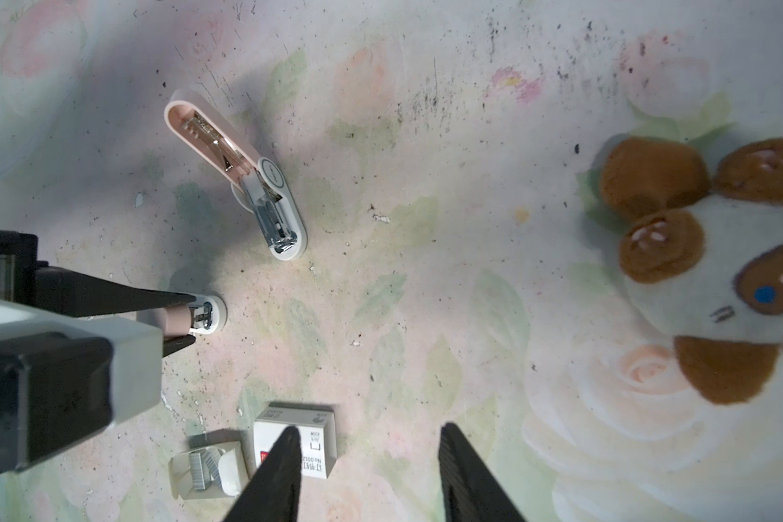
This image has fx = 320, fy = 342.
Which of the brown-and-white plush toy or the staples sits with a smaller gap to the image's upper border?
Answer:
the brown-and-white plush toy
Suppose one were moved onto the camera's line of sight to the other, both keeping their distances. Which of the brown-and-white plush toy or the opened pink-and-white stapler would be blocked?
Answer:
the opened pink-and-white stapler
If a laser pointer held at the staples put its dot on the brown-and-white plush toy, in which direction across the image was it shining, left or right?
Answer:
right
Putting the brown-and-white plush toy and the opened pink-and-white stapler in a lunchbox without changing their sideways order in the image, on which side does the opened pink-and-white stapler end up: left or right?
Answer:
left
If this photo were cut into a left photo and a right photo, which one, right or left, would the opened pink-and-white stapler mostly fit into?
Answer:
left
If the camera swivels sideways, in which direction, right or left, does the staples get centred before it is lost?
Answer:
left
